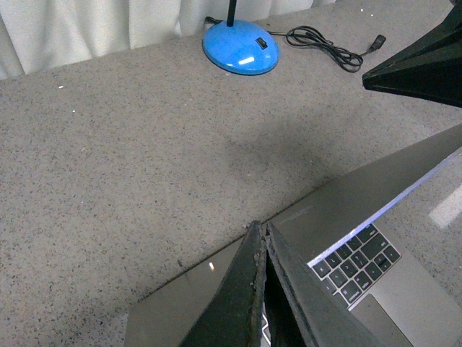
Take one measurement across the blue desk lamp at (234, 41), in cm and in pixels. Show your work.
Actual span ≈ 12.6 cm
Edges: (217, 24), (265, 72)
Span in the image = √((265 - 217)² + (72 - 24)²) = 68 px
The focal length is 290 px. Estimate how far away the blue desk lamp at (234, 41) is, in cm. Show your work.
Depth = focal length × actual span / span in the image = 290 × 12.6 / 68 = 53.7 cm
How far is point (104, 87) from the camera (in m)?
0.426
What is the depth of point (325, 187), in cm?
37.3
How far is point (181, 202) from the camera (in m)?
0.347
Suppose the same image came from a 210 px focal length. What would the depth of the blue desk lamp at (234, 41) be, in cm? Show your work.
Depth = focal length × actual span / span in the image = 210 × 12.6 / 68 = 38.9 cm
